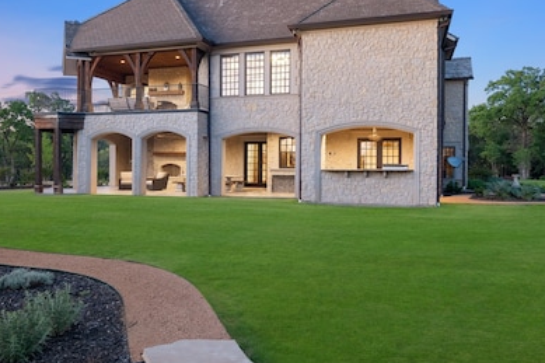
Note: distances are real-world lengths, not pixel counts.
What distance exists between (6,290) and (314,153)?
41.1ft

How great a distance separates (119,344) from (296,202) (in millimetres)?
12435

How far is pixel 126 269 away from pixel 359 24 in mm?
12985

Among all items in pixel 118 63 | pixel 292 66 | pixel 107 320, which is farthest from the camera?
pixel 118 63

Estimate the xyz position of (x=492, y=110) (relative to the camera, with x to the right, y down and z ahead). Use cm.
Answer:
(2080, -682, 3954)

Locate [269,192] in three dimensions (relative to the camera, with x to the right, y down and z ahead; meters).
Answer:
(-0.13, 0.49, 20.15)

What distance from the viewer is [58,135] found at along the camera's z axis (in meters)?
20.4

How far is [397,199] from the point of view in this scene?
15692 millimetres

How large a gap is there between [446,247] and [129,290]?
566 centimetres

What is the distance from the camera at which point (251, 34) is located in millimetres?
19210

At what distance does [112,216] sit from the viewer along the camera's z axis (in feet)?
40.3

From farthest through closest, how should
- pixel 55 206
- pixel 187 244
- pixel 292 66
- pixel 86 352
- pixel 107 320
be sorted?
pixel 292 66
pixel 55 206
pixel 187 244
pixel 107 320
pixel 86 352

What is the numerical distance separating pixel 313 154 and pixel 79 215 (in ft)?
28.9

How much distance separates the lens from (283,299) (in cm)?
516

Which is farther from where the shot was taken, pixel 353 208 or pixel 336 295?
pixel 353 208

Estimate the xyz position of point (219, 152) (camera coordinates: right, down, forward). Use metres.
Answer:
(-2.47, -1.41, 19.68)

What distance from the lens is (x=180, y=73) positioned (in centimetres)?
2226

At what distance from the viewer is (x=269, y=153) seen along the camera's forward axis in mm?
20893

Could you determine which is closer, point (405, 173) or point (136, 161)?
point (405, 173)

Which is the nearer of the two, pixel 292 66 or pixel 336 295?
pixel 336 295

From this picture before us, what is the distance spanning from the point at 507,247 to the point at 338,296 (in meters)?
4.59

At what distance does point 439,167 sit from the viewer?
15496 mm

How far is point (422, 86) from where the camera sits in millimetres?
15461
